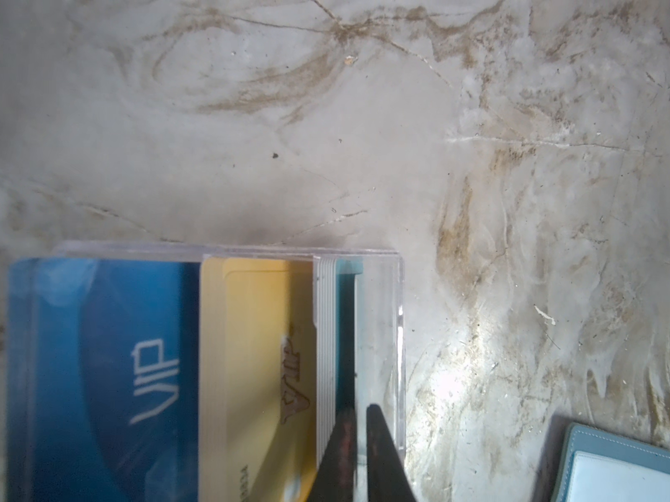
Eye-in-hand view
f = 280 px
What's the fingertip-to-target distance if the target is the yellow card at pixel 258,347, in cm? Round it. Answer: 4cm
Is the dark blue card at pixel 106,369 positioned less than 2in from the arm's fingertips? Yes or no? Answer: no
